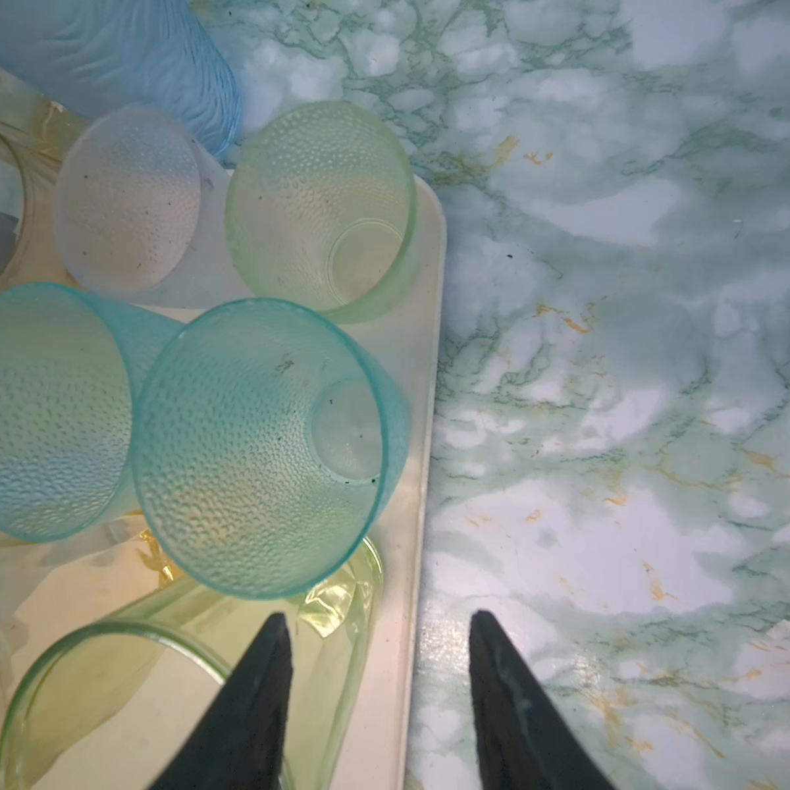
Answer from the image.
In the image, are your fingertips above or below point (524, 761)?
above
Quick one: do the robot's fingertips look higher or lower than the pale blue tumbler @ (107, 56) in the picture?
lower
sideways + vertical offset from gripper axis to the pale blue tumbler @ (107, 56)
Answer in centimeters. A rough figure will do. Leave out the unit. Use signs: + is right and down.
-10, -12
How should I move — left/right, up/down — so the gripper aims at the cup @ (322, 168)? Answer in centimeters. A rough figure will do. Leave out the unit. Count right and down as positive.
-2, -8
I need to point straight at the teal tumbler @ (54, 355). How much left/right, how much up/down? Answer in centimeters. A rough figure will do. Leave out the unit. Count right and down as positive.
-10, -3
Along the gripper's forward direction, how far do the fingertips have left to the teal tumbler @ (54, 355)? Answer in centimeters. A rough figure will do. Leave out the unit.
7
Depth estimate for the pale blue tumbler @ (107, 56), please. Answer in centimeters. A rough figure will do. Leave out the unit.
17
